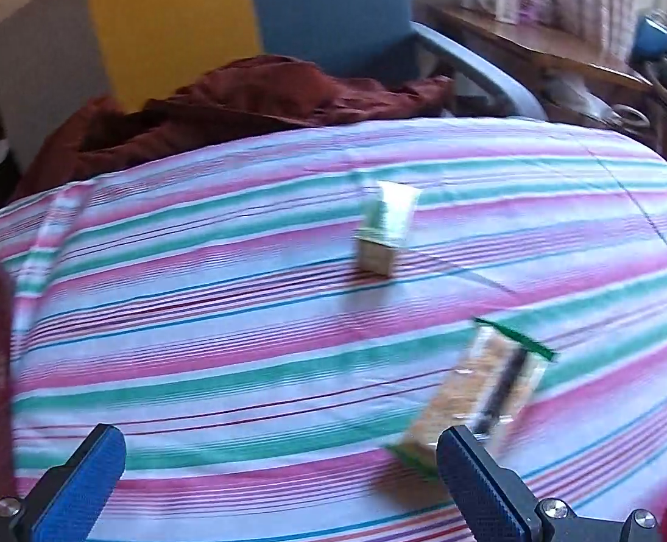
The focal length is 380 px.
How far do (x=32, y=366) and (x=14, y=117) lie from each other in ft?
3.051

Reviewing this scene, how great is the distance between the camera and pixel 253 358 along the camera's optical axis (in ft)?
0.736

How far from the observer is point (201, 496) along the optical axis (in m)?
0.165

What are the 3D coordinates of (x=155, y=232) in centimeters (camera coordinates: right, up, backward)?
(-15.8, 3.8, -30.9)

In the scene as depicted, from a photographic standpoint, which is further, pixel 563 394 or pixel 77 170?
pixel 77 170

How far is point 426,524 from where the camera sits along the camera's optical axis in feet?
0.508

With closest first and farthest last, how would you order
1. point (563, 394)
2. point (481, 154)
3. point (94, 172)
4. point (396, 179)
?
point (563, 394)
point (396, 179)
point (481, 154)
point (94, 172)

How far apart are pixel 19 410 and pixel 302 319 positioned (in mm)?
225

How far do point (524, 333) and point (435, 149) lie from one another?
223 mm

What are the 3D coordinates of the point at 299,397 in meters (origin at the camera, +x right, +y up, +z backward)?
(-0.018, -0.072, -0.207)

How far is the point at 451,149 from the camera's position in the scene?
1.238ft

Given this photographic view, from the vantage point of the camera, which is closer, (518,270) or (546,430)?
(546,430)

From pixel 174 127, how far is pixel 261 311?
360 millimetres

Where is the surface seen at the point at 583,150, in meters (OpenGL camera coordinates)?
(0.332, 0.166, -0.396)

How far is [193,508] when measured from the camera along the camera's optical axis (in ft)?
0.523

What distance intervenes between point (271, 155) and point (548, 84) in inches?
35.01

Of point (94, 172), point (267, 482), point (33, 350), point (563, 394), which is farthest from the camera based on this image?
point (94, 172)

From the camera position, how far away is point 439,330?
235 mm

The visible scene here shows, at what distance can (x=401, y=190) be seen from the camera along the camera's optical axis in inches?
11.16

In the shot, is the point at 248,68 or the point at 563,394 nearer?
the point at 563,394

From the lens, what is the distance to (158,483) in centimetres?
16.7

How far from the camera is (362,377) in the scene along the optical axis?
0.704 feet

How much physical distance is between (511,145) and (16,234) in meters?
0.605
